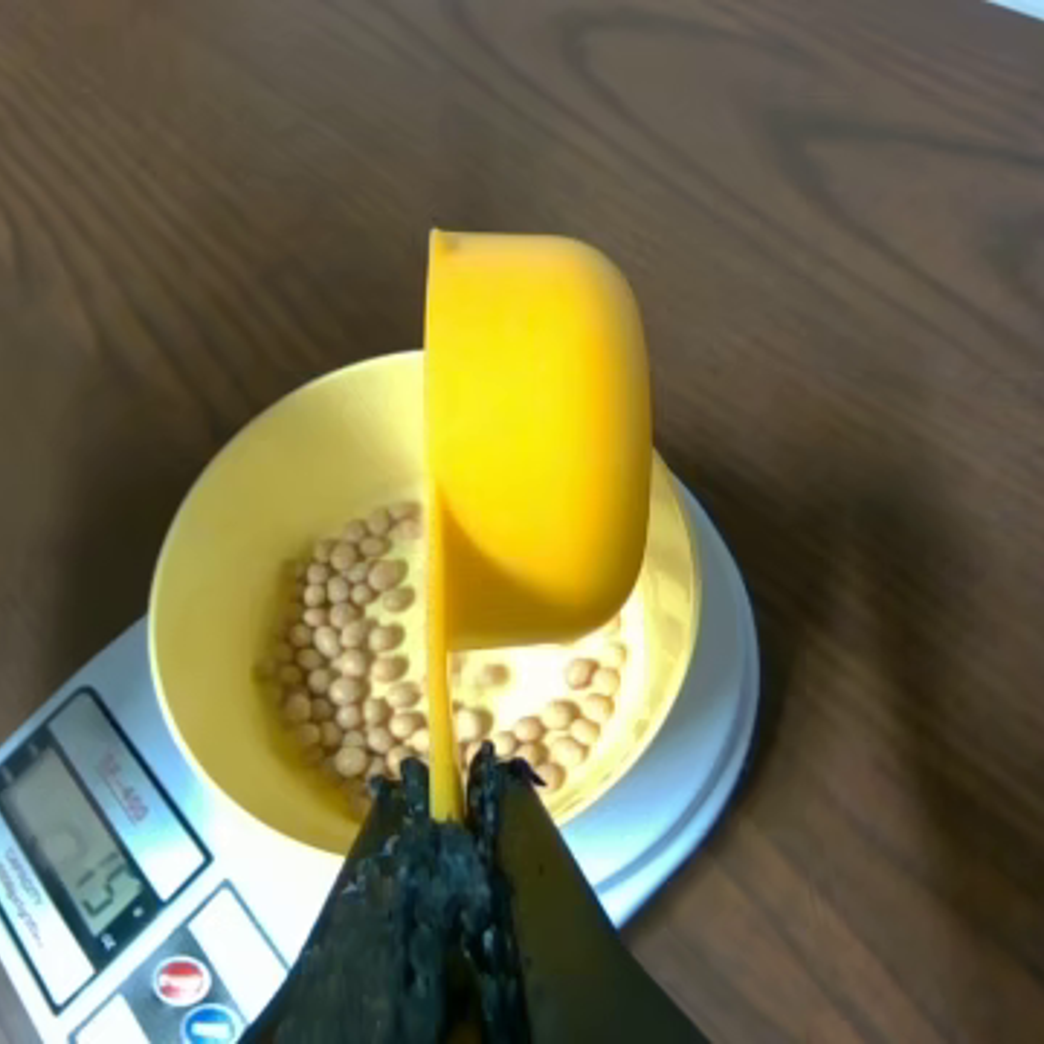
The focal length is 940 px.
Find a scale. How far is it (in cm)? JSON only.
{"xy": [140, 897], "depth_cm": 24.2}
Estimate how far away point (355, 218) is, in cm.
37.3
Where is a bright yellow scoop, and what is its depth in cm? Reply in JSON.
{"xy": [540, 439], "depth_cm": 10.6}
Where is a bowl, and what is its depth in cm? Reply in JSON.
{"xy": [323, 459], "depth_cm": 23.8}
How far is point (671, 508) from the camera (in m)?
0.195
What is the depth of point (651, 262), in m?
0.335
